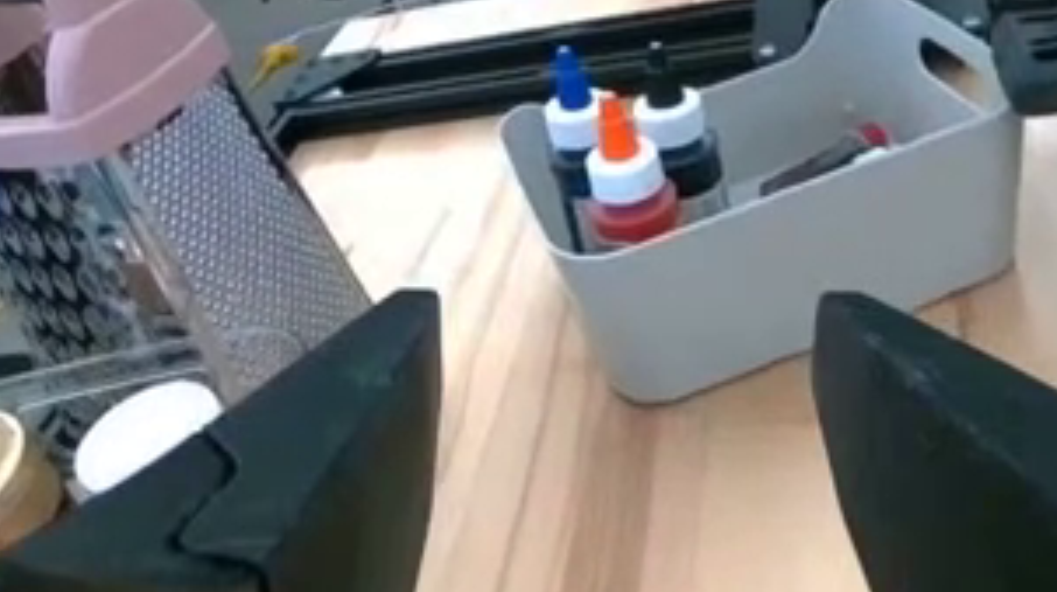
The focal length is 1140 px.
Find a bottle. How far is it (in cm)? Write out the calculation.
Position in the image: (635, 194)
Endpoints: (633, 127), (633, 243)
Apparent size = 243 - 127 = 116 px
True size ≈ 4.3 cm
Distance = focal length · true size / apparent size = 1140 · 4.3 / 116 = 42.3 cm
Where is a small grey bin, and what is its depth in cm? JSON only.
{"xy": [698, 303], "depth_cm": 41.6}
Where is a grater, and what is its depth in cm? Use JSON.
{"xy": [145, 218], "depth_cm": 37.6}
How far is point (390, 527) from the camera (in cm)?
8.5
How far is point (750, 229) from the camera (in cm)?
40.5
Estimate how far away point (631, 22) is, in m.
0.71
